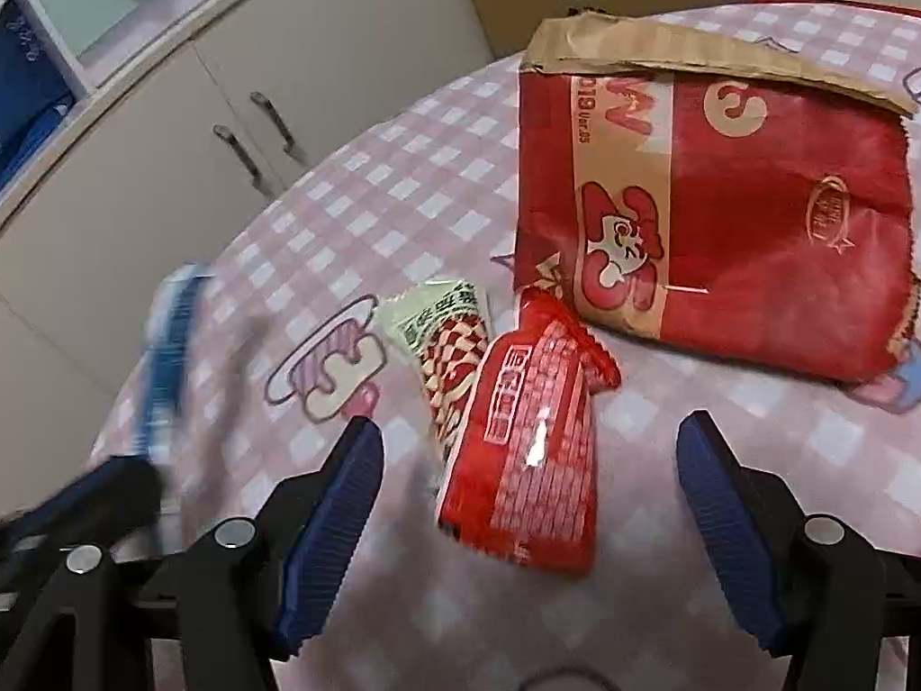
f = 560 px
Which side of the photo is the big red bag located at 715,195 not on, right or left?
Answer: left
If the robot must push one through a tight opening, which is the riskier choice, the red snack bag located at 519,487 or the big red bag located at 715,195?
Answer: the big red bag
